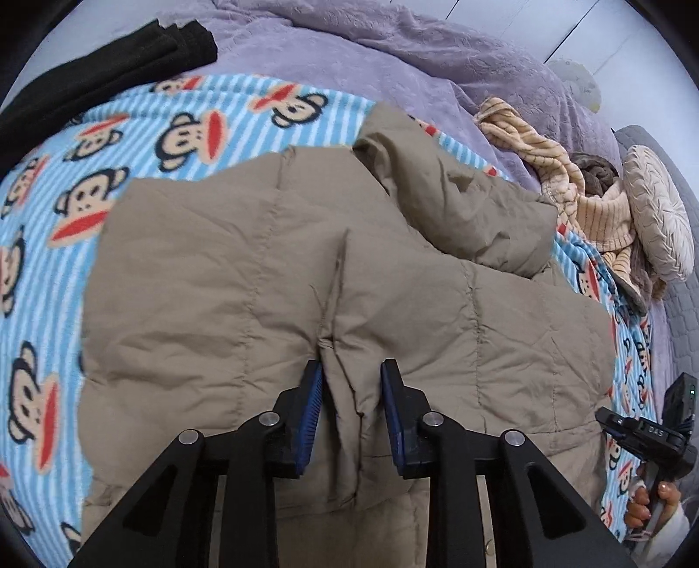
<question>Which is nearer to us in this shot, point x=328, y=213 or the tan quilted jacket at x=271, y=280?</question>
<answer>tan quilted jacket at x=271, y=280</answer>
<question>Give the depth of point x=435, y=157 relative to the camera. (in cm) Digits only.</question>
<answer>17.8</answer>
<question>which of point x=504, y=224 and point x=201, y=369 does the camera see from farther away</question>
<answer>point x=504, y=224</answer>
